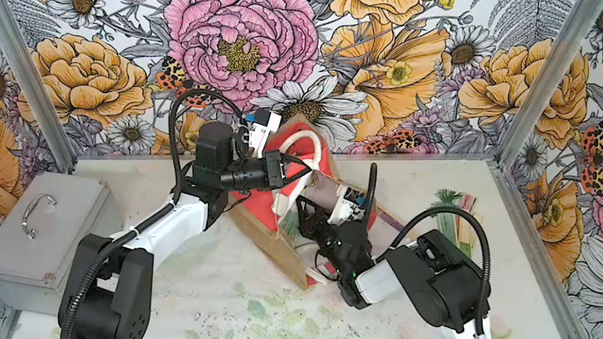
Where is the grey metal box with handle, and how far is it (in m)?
(65, 211), 0.924 m
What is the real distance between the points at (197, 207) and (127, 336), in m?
0.221
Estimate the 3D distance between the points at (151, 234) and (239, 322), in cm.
41.0
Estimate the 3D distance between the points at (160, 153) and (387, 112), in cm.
61.8
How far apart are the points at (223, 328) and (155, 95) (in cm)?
58.1
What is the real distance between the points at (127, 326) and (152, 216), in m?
0.153
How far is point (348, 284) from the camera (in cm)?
87.5
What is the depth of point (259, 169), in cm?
80.9
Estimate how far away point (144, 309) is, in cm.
56.7
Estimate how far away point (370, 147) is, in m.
1.265
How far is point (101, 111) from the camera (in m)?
1.162
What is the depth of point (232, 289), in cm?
98.4
